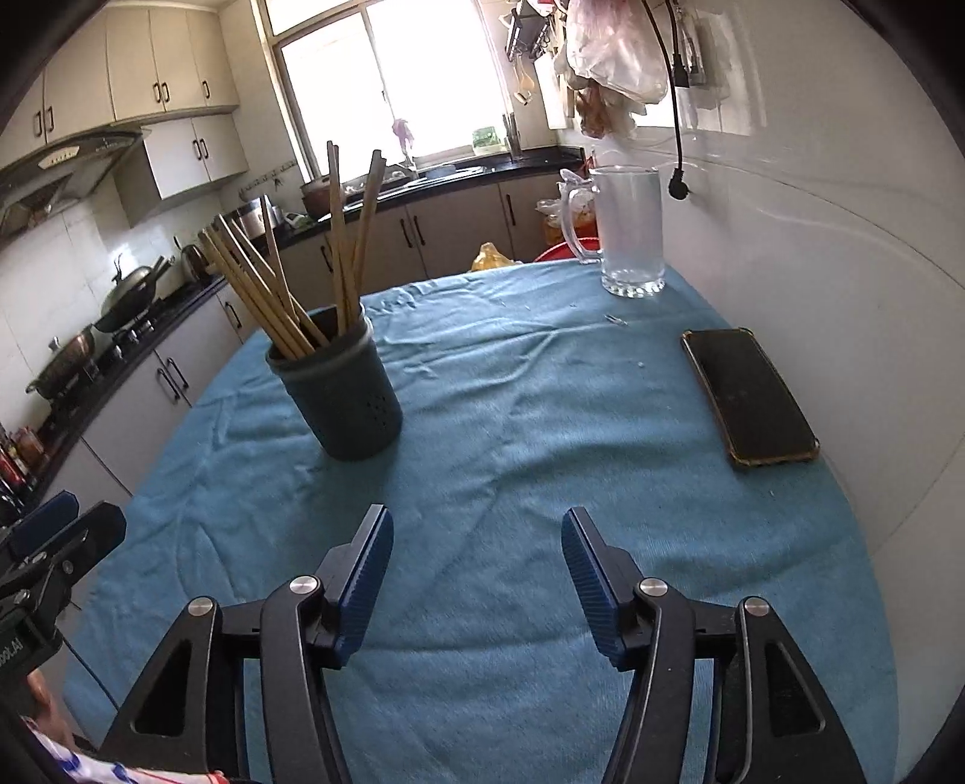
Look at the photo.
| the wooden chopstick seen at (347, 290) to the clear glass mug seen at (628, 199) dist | 30 cm. |
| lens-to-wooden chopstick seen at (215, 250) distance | 22 cm. |
